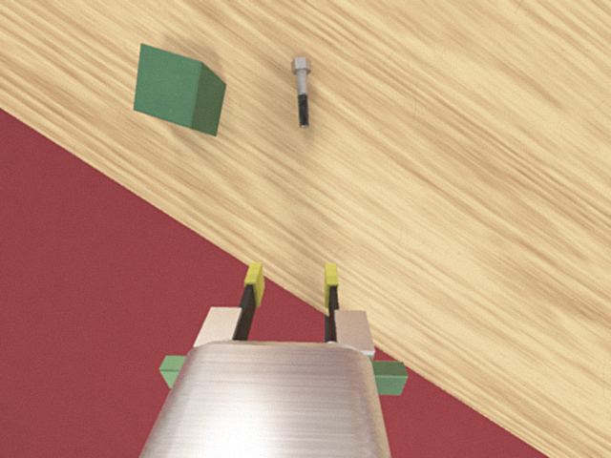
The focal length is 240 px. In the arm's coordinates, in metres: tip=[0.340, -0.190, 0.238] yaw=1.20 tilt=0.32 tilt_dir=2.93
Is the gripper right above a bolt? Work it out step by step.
Bolt: pixel (302, 72)
Where the gripper would land: (310, 221)
Gap right in the image ≈ -0.010 m
Gap up in the image ≈ 0.160 m
Image right, in the arm's axes = (cos(yaw), sin(yaw)) = (cos(1.20), sin(1.20)) = (0.362, 0.932)
Image up, in the arm's axes = (-sin(yaw), cos(yaw)) = (-0.932, 0.362)
Move = gap right · image right + gap up · image up = -0.010 · (0.362, 0.932) + 0.160 · (-0.932, 0.362) = (-0.153, 0.049) m
New position = tip + move = (0.340, -0.190) + (-0.153, 0.049) = (0.187, -0.141) m
Length of the move = √((-0.153)² + 0.049²) = 0.161 m
Lined up (within 0.02 m)? 0.161 ≥ 0.02, so no
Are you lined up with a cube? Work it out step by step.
Cube: pixel (179, 90)
Where the gripper would land: (310, 221)
Gap right in the image ≈ -0.120 m
Gap up in the image ≈ 0.132 m
Image right, in the arm's axes = (cos(yaw), sin(yaw)) = (cos(1.20), sin(1.20)) = (0.362, 0.932)
Image up, in the arm's axes = (-sin(yaw), cos(yaw)) = (-0.932, 0.362)
Move = gap right · image right + gap up · image up = -0.120 · (0.362, 0.932) + 0.132 · (-0.932, 0.362) = (-0.166, -0.064) m
New position = tip + move = (0.340, -0.190) + (-0.166, -0.064) = (0.174, -0.254) m
Length of the move = √((-0.166)² + (-0.064)²) = 0.178 m
Lined up (within 0.02 m)? 0.178 ≥ 0.02, so no
